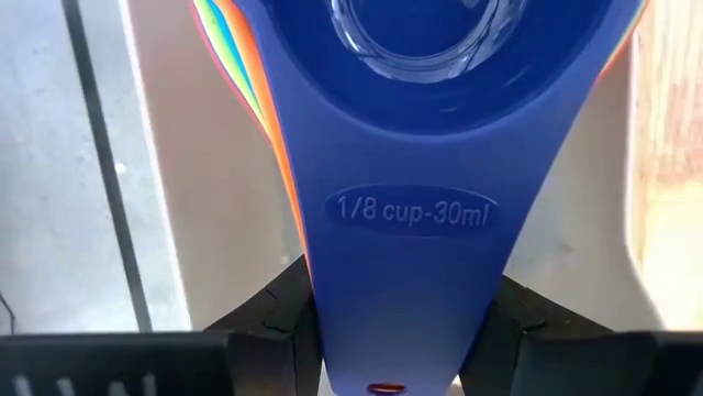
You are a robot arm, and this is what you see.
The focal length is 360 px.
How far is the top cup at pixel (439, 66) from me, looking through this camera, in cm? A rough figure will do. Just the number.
6
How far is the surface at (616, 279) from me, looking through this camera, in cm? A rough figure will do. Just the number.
15
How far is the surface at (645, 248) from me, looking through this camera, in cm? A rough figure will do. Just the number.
15
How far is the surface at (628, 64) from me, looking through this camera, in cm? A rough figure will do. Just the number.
13
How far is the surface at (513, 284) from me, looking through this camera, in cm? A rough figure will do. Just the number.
8
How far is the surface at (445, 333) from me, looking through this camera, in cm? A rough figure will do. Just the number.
8
